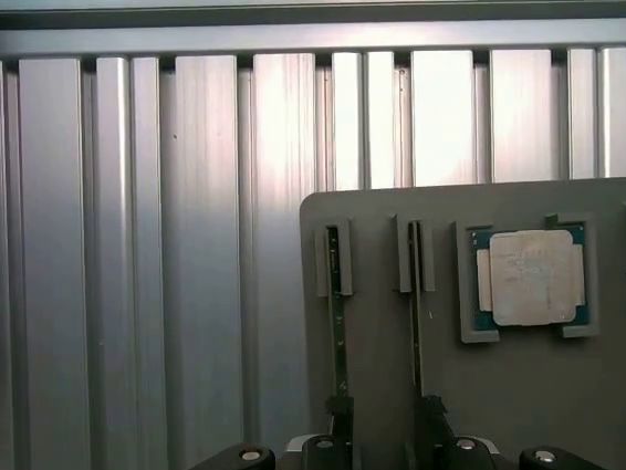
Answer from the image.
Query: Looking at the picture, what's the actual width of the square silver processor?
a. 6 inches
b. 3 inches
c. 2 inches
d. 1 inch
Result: c
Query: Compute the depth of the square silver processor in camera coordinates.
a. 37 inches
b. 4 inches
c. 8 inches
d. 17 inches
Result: c
